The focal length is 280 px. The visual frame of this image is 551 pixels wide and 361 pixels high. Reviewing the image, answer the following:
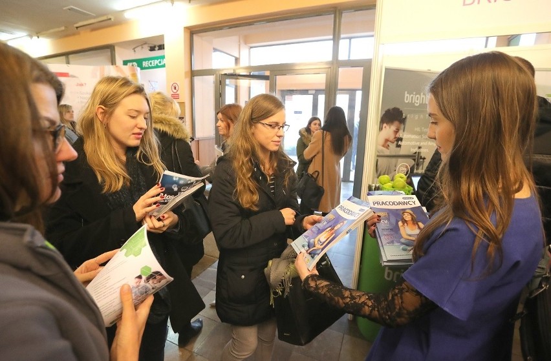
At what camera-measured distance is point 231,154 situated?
1.48 m

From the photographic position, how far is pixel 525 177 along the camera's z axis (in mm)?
766

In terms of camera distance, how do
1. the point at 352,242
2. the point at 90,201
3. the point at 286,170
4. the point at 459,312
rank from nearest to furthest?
the point at 459,312 < the point at 90,201 < the point at 286,170 < the point at 352,242

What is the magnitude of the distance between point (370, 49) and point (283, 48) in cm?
208

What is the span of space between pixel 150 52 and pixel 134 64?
19.6 inches

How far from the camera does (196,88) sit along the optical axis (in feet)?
20.3

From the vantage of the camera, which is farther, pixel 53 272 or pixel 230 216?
pixel 230 216

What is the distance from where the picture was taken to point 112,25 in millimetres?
6578

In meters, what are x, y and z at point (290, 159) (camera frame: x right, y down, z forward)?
(0.09, -0.13, 1.70)

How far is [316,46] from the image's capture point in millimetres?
5520

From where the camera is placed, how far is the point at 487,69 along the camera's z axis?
28.4 inches

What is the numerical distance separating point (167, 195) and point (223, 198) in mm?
284

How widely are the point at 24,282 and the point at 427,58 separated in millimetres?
2425

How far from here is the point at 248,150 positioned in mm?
1464

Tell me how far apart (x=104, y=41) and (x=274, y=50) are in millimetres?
4194

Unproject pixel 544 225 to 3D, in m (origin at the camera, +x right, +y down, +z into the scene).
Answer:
(1.29, 0.21, 1.35)

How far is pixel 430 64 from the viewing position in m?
2.04

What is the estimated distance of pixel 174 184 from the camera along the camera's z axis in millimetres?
1181

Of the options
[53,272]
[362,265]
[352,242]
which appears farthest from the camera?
[352,242]

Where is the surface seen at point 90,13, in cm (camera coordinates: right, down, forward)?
(-396, -358, 599)

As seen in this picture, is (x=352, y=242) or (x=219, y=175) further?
(x=352, y=242)

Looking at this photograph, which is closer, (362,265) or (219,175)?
(219,175)

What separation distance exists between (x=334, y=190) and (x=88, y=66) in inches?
150
